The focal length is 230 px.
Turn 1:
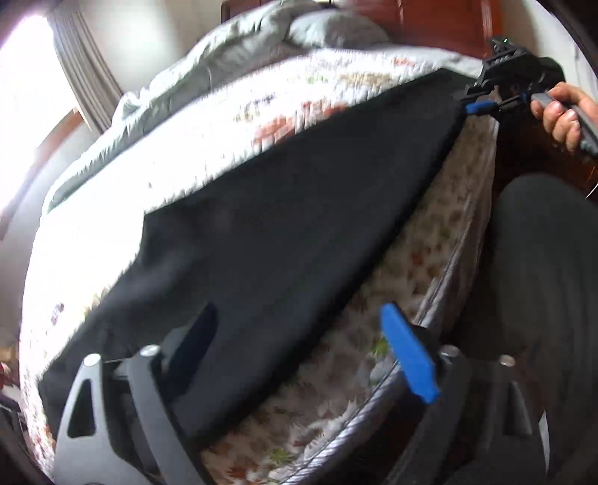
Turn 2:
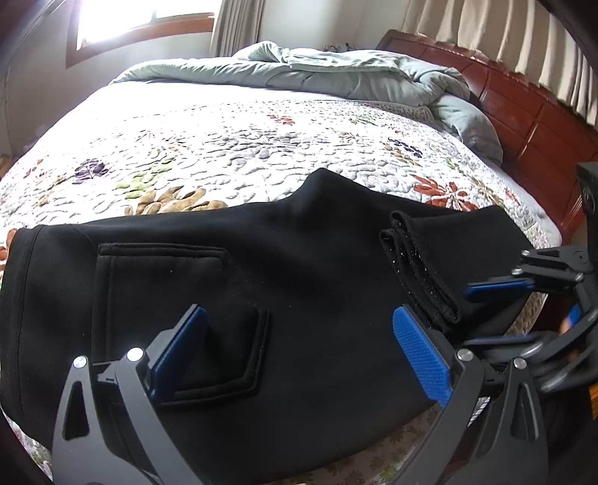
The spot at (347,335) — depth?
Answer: About 13.6 centimetres
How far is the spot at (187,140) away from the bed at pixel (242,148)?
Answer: About 10.0 centimetres
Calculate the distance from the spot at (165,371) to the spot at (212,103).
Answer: About 66.9 centimetres
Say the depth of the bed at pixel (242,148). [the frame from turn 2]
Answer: About 29.8 centimetres
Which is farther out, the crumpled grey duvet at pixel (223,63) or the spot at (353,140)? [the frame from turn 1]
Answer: The crumpled grey duvet at pixel (223,63)
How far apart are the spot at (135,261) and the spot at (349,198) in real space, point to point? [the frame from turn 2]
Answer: About 18.8 centimetres
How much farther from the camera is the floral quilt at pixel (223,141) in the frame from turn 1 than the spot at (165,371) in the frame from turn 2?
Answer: 25.5 centimetres
